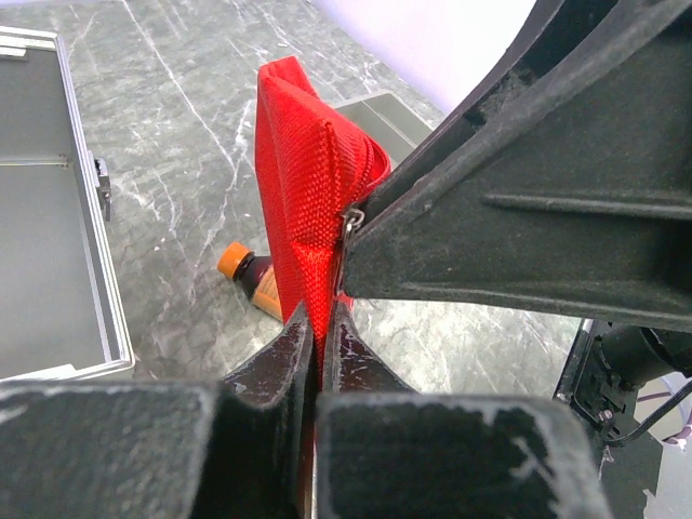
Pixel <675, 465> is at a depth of 43.7 cm.
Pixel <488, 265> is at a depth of 9.3 cm.
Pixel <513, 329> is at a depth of 46.7 cm.
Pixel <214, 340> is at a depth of 33.2 cm.
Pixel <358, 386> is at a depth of 7.9 cm.
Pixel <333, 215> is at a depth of 11.7 cm.
